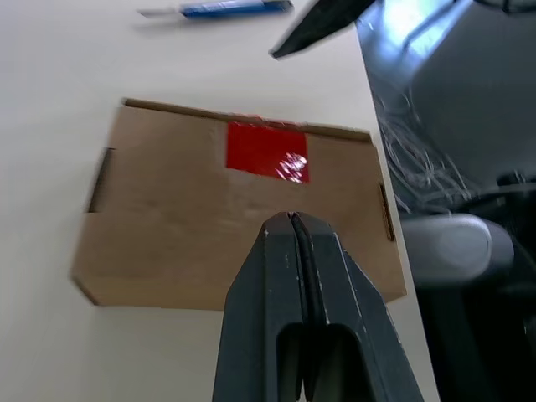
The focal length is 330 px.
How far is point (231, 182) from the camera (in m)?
0.148
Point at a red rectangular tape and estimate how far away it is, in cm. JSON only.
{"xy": [249, 150], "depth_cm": 15.9}
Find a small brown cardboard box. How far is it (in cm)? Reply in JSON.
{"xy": [176, 218], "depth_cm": 13.4}
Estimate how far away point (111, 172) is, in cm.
13.9
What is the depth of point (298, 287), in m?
0.061
